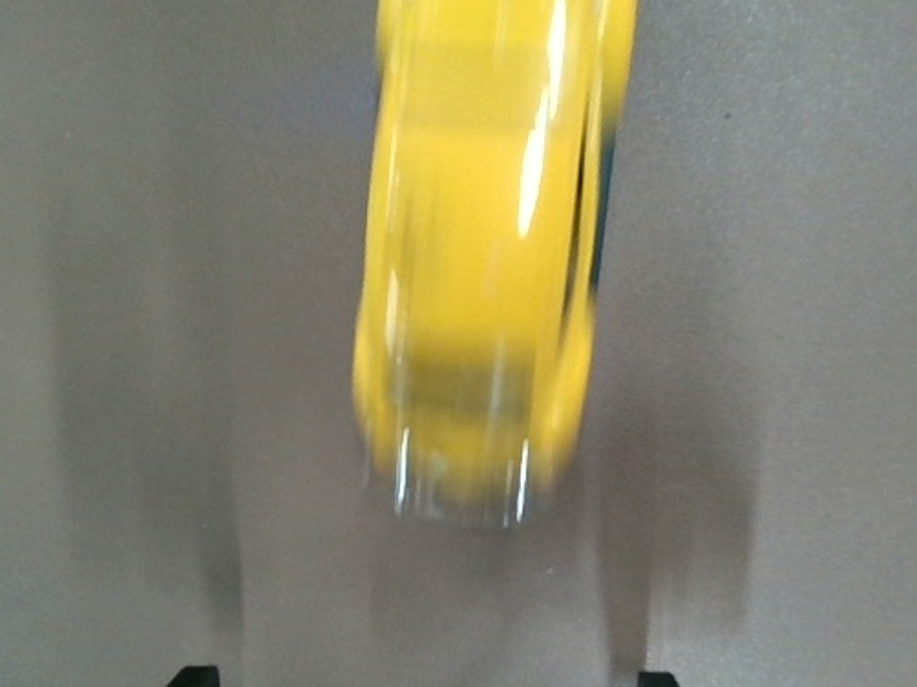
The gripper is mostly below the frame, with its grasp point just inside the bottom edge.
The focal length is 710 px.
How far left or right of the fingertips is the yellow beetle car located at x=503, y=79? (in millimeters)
13 millimeters right.
